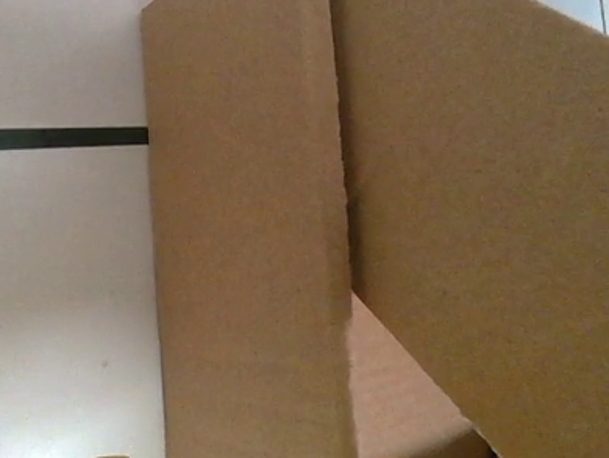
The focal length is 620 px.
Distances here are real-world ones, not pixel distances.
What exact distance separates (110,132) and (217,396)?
2.33 inches

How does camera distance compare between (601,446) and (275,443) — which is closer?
(601,446)

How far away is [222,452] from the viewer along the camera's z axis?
0.378 feet

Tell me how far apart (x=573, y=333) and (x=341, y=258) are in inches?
1.35

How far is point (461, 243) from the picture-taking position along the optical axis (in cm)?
8.8

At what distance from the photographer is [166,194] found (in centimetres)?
12.9

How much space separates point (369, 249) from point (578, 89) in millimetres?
37

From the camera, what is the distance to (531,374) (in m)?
0.08

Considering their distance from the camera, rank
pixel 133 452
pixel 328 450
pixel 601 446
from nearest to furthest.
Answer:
pixel 601 446 < pixel 328 450 < pixel 133 452

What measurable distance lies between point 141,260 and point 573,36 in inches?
3.54

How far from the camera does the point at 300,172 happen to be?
0.10 m

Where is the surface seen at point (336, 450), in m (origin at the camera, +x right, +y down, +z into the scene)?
(0.005, 0.034, 0.095)

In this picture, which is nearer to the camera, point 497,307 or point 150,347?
point 497,307

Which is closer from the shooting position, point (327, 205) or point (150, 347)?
point (327, 205)

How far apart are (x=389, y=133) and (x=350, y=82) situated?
1.2 centimetres

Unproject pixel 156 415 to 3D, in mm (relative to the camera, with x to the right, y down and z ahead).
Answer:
(-32, 40, 129)

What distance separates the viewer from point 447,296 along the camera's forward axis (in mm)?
90

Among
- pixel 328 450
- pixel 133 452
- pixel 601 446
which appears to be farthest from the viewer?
pixel 133 452

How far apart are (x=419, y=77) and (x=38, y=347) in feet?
0.27

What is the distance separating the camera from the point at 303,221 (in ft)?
0.33

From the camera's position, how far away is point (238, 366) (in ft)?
0.37

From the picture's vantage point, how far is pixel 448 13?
89mm

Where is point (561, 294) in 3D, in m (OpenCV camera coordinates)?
(0.031, 0.008, 0.079)
